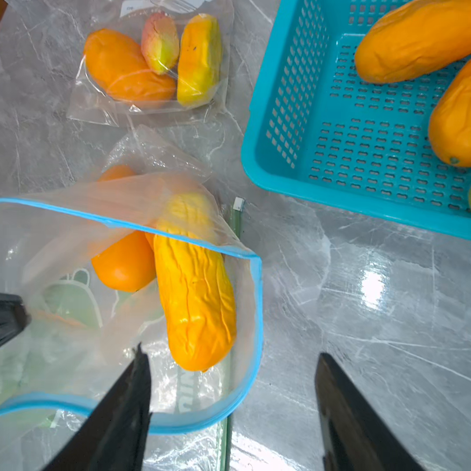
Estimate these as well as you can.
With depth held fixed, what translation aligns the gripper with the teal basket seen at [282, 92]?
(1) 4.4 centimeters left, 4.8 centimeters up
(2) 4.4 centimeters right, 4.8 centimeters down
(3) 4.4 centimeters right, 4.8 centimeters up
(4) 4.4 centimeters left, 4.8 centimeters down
3
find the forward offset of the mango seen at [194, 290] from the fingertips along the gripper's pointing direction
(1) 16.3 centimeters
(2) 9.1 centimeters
2
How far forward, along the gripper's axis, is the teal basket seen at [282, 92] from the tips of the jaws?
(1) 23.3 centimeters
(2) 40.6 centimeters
1
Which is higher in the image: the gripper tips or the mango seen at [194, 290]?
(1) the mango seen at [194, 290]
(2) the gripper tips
1
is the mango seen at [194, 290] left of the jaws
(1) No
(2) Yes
2
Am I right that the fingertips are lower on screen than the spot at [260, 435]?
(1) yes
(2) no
2
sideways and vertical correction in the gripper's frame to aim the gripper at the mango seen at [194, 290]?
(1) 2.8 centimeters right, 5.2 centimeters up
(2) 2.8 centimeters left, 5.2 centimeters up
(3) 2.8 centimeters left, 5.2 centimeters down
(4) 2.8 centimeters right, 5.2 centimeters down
3
